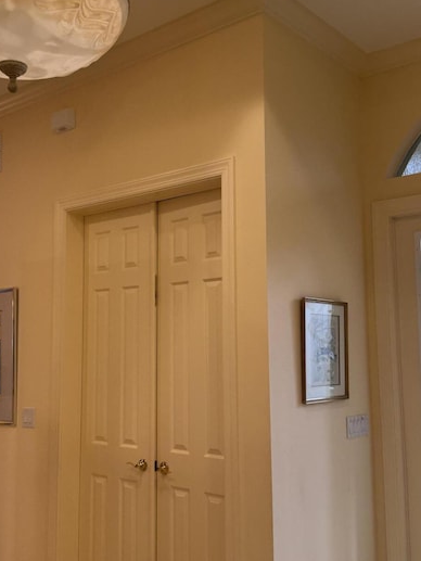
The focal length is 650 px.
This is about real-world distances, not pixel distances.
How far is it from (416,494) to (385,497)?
0.15 meters

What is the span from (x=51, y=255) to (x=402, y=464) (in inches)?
85.7

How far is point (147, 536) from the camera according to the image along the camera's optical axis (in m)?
3.23

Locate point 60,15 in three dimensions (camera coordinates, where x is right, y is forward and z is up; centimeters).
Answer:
(-36, 155, 63)

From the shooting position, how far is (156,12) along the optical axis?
301cm

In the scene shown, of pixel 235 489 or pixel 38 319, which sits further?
pixel 38 319

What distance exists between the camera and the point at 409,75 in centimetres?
343

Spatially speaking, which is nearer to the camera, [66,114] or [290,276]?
[290,276]

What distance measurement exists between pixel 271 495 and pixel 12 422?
177 centimetres

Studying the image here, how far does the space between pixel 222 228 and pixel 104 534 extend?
1.76m

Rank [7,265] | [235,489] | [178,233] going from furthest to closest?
[7,265]
[178,233]
[235,489]

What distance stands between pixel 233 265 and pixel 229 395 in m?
0.56

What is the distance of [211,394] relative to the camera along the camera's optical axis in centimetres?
305

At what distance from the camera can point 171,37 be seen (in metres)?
3.15

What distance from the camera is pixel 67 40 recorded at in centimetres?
163

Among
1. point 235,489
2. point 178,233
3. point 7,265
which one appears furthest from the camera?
point 7,265

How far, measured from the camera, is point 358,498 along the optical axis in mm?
3256

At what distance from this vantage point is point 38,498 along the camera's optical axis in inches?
141

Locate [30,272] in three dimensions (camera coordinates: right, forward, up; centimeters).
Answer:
(-104, 375, 4)

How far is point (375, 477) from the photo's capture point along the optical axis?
338cm

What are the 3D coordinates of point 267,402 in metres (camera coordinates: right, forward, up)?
(0.23, 2.70, -0.50)

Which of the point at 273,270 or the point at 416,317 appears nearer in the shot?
the point at 273,270

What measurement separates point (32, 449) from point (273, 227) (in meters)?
1.92
